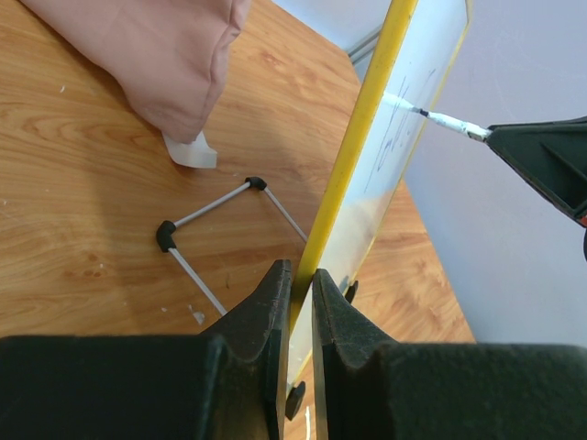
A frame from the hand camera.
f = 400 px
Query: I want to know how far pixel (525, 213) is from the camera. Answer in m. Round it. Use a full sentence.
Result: Pixel (525, 213) sits 0.76 m from the camera.
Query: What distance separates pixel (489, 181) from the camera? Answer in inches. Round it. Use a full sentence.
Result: Seen from the camera, pixel (489, 181) lies at a depth of 31 in.
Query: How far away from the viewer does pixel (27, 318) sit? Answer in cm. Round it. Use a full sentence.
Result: Pixel (27, 318) has a depth from the camera of 21 cm.
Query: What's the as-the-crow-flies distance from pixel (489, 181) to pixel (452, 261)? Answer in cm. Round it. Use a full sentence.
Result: The straight-line distance between pixel (489, 181) and pixel (452, 261) is 18 cm.
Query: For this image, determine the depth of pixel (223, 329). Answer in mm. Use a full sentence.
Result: From where the picture was taken, pixel (223, 329) is about 84 mm away.
